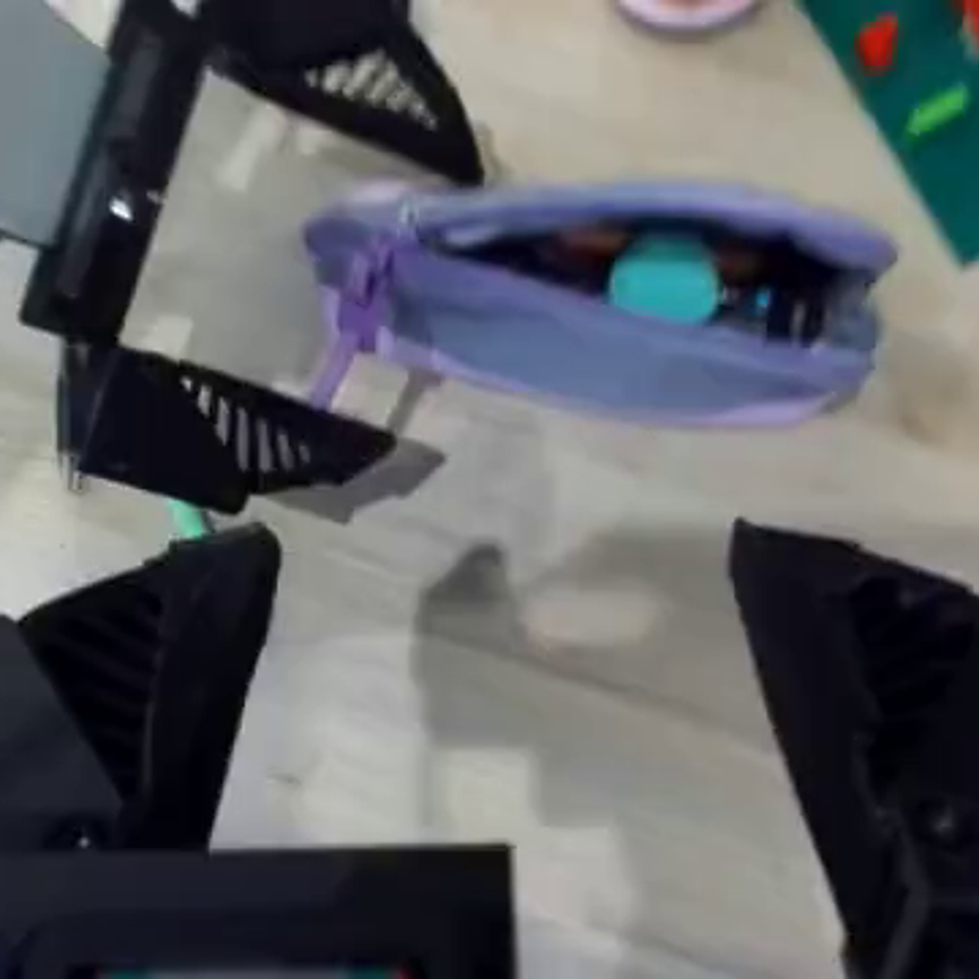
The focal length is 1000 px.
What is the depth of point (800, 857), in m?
0.398
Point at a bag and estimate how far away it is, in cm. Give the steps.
Location: (450, 303)
Edges: (330, 303), (866, 303)
Apparent size = 866 - 330 = 536 px
Actual size ≈ 19.8 cm
Depth = focal length * actual size / apparent size = 1000 * 19.8 / 536 = 36.9 cm
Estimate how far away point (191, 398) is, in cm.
30.2
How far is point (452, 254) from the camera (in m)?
0.345
